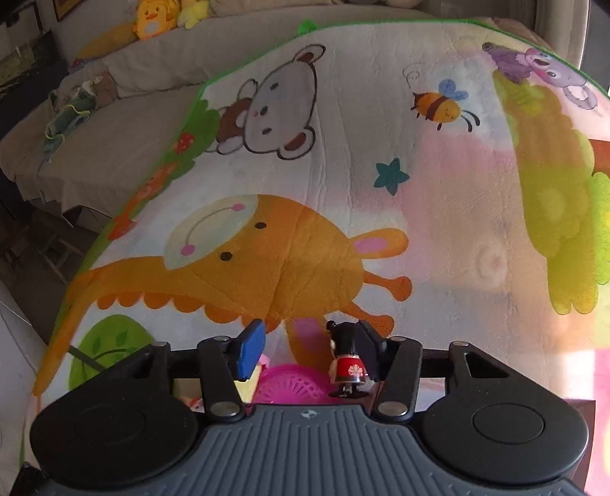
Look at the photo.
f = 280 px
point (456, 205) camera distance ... 27 centimeters.
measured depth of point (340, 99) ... 35 centimeters.
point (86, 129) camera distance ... 87 centimeters.
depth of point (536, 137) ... 21 centimeters.
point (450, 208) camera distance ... 28 centimeters.
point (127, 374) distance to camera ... 7 centimeters.
